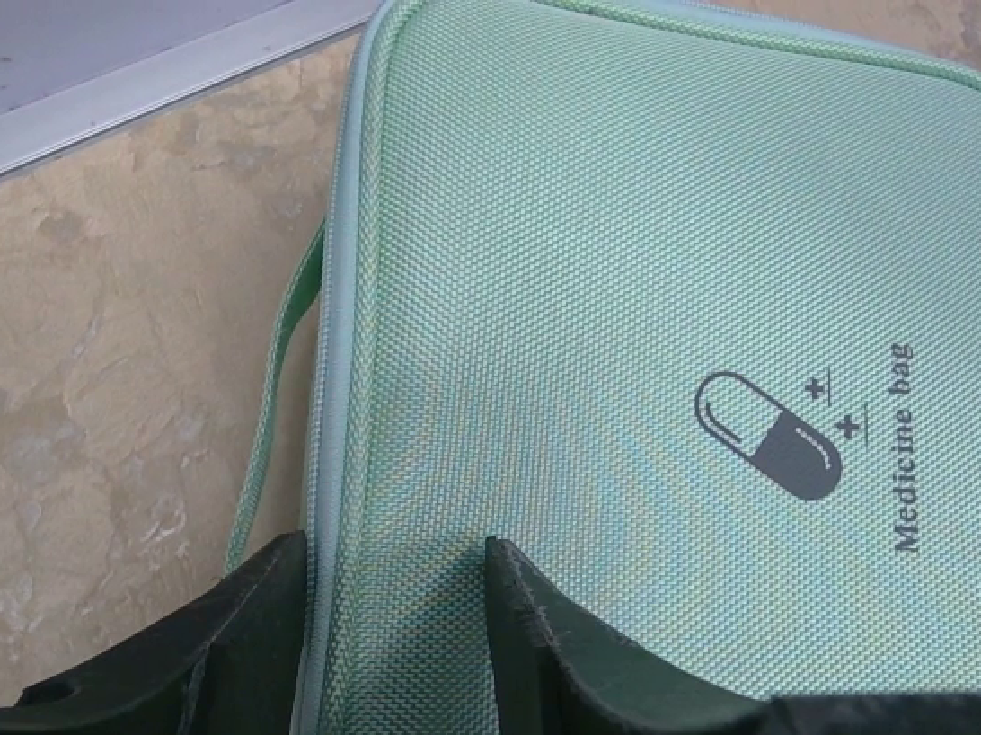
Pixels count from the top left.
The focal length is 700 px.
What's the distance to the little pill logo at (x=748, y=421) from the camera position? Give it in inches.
roughly 6.6 in
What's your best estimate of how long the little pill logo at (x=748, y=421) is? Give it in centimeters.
roughly 4.1 cm
